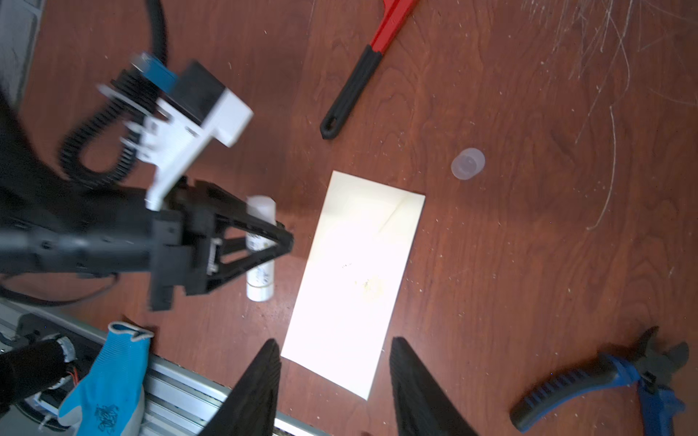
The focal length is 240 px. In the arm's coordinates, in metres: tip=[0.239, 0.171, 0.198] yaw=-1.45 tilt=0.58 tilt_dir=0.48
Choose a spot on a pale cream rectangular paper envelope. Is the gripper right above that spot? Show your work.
Pale cream rectangular paper envelope: at (369, 215)
Going straight down, the gripper lands at: (368, 272)
Error right in the picture ~ 0.001 m
Error up in the picture ~ 0.060 m
Picture right, in the arm's axes = (cos(yaw), sin(yaw)) = (cos(-1.45), sin(-1.45)) = (0.121, -0.993)
Picture up, in the arm's axes = (-sin(yaw), cos(yaw)) = (0.993, 0.121)
Move = error right * picture right + error up * picture up = 0.001 * (0.121, -0.993) + 0.060 * (0.993, 0.121) = (0.060, 0.006) m
Goal = tip + move = (0.239, 0.171) + (0.060, 0.006) = (0.299, 0.177) m
Length of the move = sqrt(0.060**2 + 0.006**2) = 0.060 m
Lined up (within 0.02 m)? 0.060 >= 0.02, so no
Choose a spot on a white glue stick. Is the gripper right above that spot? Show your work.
White glue stick: at (260, 205)
Going straight down, the gripper lands at: (368, 272)
Error right in the picture ~ -0.084 m
Error up in the picture ~ 0.065 m
Picture right, in the arm's axes = (cos(yaw), sin(yaw)) = (cos(-1.45), sin(-1.45)) = (0.121, -0.993)
Picture up, in the arm's axes = (-sin(yaw), cos(yaw)) = (0.993, 0.121)
Move = error right * picture right + error up * picture up = -0.084 * (0.121, -0.993) + 0.065 * (0.993, 0.121) = (0.054, 0.091) m
Goal = tip + move = (0.239, 0.171) + (0.054, 0.091) = (0.293, 0.262) m
Length of the move = sqrt(0.054**2 + 0.091**2) = 0.106 m
Lined up (within 0.02 m)? 0.106 >= 0.02, so no
